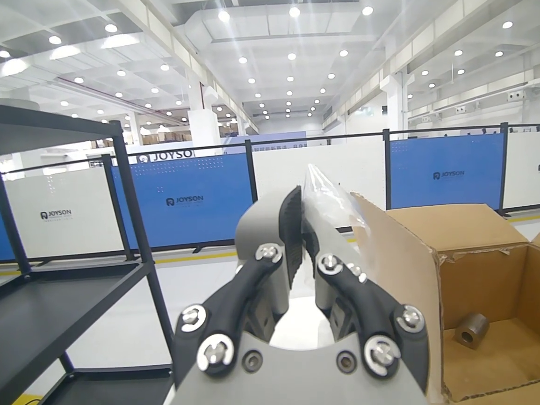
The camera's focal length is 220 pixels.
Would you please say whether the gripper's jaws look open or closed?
Closed or nearly closed
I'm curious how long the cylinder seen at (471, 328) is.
6.1 centimeters
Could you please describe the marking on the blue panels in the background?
The blue panels are marked with a logo and the word "JOYSON".
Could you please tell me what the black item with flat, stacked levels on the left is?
A shelving rack
